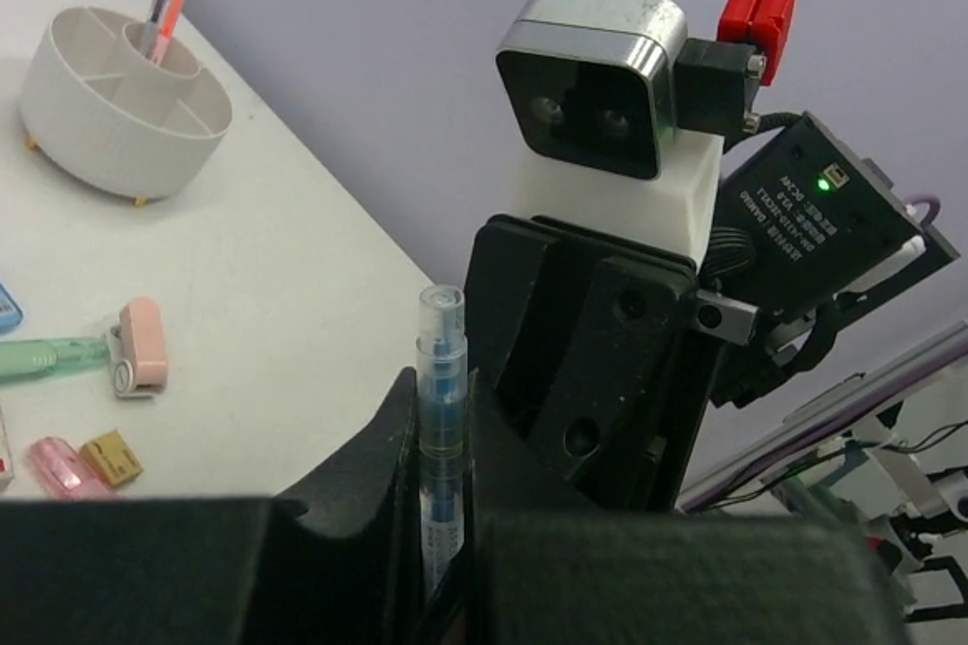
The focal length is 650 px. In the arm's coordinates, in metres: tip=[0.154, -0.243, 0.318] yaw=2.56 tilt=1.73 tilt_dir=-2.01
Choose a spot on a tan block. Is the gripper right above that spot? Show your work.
Tan block: pixel (108, 458)
Going straight down, the gripper lands: below the picture
Gap right in the picture ≈ -0.032 m
Gap up in the picture ≈ 0.162 m
Picture right, in the arm's axes = (cos(yaw), sin(yaw)) = (cos(2.56), sin(2.56)) = (-0.836, 0.549)
Picture up, in the arm's axes = (-sin(yaw), cos(yaw)) = (-0.549, -0.836)
Move = gap right * picture right + gap up * picture up = -0.032 * (-0.836, 0.549) + 0.162 * (-0.549, -0.836) = (-0.062, -0.153) m
New position = tip + move = (0.154, -0.243) + (-0.062, -0.153) = (0.092, -0.396) m
Distance to move = sqrt((-0.062)^2 + (-0.153)^2) = 0.165 m
Lined up (within 0.02 m)? 0.165 >= 0.02, so no
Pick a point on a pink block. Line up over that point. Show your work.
Pink block: pixel (58, 468)
Going straight down, the gripper lands: below the picture
Gap right in the picture ≈ -0.053 m
Gap up in the picture ≈ 0.145 m
Picture right, in the arm's axes = (cos(yaw), sin(yaw)) = (cos(2.56), sin(2.56)) = (-0.836, 0.549)
Picture up, in the arm's axes = (-sin(yaw), cos(yaw)) = (-0.549, -0.836)
Move = gap right * picture right + gap up * picture up = -0.053 * (-0.836, 0.549) + 0.145 * (-0.549, -0.836) = (-0.035, -0.150) m
New position = tip + move = (0.154, -0.243) + (-0.035, -0.150) = (0.119, -0.393) m
Distance to move = sqrt((-0.035)^2 + (-0.150)^2) = 0.154 m
Lined up before the move (within 0.02 m)? 0.154 >= 0.02, so no
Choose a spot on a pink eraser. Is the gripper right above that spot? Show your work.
Pink eraser: pixel (141, 347)
Going straight down, the gripper lands: below the picture
Gap right in the picture ≈ -0.051 m
Gap up in the picture ≈ 0.233 m
Picture right, in the arm's axes = (cos(yaw), sin(yaw)) = (cos(2.56), sin(2.56)) = (-0.836, 0.549)
Picture up, in the arm's axes = (-sin(yaw), cos(yaw)) = (-0.549, -0.836)
Move = gap right * picture right + gap up * picture up = -0.051 * (-0.836, 0.549) + 0.233 * (-0.549, -0.836) = (-0.085, -0.223) m
New position = tip + move = (0.154, -0.243) + (-0.085, -0.223) = (0.069, -0.466) m
Distance to move = sqrt((-0.085)^2 + (-0.223)^2) = 0.239 m
Lined up (within 0.02 m)? 0.239 >= 0.02, so no
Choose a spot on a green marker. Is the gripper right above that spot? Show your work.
Green marker: pixel (29, 355)
Going straight down, the gripper lands: below the picture
Gap right in the picture ≈ -0.104 m
Gap up in the picture ≈ 0.203 m
Picture right, in the arm's axes = (cos(yaw), sin(yaw)) = (cos(2.56), sin(2.56)) = (-0.836, 0.549)
Picture up, in the arm's axes = (-sin(yaw), cos(yaw)) = (-0.549, -0.836)
Move = gap right * picture right + gap up * picture up = -0.104 * (-0.836, 0.549) + 0.203 * (-0.549, -0.836) = (-0.025, -0.227) m
New position = tip + move = (0.154, -0.243) + (-0.025, -0.227) = (0.129, -0.470) m
Distance to move = sqrt((-0.025)^2 + (-0.227)^2) = 0.228 m
Lined up (within 0.02 m)? 0.228 >= 0.02, so no
